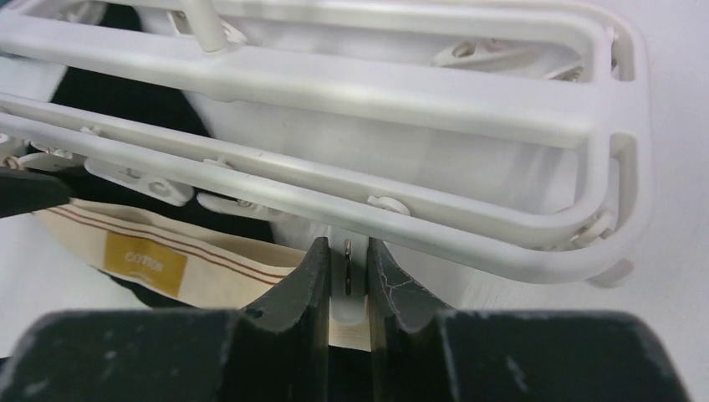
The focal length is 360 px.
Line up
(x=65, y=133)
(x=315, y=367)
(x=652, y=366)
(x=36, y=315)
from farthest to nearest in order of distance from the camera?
(x=36, y=315), (x=65, y=133), (x=315, y=367), (x=652, y=366)

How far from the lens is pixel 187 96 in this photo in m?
0.244

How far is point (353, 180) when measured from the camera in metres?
0.138

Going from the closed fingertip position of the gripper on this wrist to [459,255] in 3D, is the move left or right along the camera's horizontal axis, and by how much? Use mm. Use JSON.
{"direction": "right", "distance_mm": 38}

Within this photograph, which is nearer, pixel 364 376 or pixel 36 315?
pixel 364 376

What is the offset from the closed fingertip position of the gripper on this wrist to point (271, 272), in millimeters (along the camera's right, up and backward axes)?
(-39, -18, -30)

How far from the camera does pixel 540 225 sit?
0.393ft

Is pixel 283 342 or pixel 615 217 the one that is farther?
pixel 615 217

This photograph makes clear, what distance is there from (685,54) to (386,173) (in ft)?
0.535

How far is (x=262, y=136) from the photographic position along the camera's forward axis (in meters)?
0.228

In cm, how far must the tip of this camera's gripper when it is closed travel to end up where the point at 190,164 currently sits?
7.4

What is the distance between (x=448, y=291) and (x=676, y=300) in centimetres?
10.4

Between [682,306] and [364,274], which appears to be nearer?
[364,274]

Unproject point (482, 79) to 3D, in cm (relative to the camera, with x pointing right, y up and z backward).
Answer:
(5.2, 4.9, -14.4)

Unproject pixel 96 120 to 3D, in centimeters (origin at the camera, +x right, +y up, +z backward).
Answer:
(-11.9, 3.8, -16.6)

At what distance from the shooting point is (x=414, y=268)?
195 mm

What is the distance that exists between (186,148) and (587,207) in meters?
0.156

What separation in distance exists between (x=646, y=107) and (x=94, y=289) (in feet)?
1.037

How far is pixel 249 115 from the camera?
23.2cm

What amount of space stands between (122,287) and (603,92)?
0.282 metres

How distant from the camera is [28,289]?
250 mm

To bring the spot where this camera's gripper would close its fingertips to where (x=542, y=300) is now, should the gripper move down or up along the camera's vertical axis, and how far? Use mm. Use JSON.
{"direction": "down", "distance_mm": 32}

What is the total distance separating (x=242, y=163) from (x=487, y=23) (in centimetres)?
13.5

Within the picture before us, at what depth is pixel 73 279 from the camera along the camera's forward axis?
9.56 inches

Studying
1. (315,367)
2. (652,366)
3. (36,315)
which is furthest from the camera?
(36,315)

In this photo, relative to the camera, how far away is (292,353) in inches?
1.98

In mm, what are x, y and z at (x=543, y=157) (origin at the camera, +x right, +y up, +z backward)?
(101, 24, -190)
